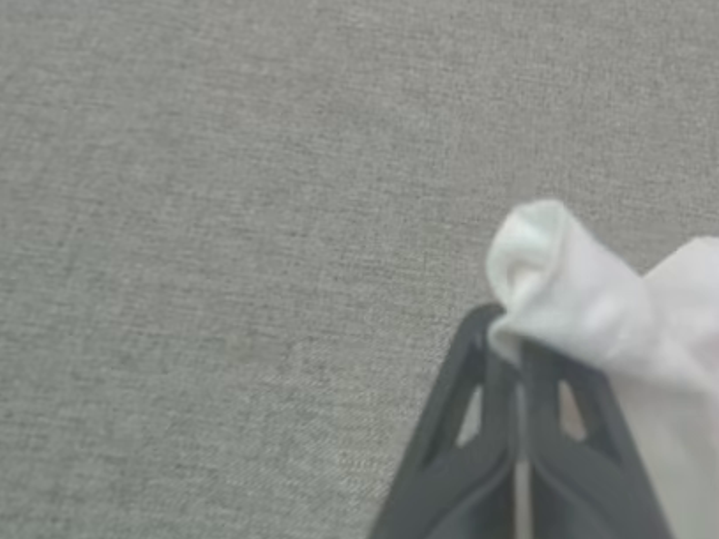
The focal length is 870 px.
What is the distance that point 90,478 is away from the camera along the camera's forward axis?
0.622 ft

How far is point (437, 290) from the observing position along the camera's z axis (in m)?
0.212

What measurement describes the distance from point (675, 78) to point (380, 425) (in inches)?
5.97

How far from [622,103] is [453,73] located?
0.172ft

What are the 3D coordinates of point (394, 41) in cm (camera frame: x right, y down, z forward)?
(1.1, -7.1, 27.1)

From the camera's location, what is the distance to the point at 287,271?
217 mm

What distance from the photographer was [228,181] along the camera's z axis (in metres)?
0.235

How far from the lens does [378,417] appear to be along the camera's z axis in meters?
0.193

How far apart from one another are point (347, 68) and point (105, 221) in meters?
0.082

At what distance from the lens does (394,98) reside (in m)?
0.255

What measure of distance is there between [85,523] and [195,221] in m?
0.076

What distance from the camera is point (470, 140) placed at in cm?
24.3

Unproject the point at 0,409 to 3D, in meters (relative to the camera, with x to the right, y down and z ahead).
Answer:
(-0.073, 0.029, 0.199)

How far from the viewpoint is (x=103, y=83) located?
0.848ft

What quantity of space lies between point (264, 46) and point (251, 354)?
10.7 centimetres

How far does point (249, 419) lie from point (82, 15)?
148 mm

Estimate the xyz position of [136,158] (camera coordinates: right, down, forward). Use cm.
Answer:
(-5.6, -2.9, 24.0)

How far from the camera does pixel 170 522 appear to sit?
18.4 cm
